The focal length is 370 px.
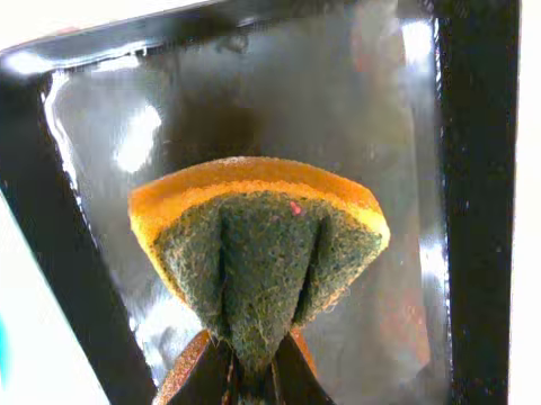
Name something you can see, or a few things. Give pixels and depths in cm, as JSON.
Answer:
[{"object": "black tray", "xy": [29, 214], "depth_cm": 13.5}, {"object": "sponge", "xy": [259, 241], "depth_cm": 7.3}]

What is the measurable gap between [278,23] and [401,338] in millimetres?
188

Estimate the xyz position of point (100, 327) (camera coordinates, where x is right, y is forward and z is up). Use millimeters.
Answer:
(-80, 168, -59)

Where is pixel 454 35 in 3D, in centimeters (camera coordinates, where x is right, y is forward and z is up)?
(7.8, 15.8, 7.1)

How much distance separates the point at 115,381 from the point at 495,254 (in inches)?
7.50

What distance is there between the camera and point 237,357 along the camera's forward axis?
0.070 metres

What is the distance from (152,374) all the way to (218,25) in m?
0.184

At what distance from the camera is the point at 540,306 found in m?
0.239

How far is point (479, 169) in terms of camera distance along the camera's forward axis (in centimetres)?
16.7

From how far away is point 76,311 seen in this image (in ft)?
0.499

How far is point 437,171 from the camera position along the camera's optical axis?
18.7 cm

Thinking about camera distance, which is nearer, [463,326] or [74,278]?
[74,278]

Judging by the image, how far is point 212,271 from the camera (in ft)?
0.248

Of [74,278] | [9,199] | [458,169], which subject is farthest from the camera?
[458,169]

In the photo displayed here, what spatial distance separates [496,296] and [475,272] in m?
0.014

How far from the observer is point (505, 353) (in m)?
0.191

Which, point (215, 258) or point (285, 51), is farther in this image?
point (285, 51)

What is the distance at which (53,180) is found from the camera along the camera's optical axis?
15.1 cm
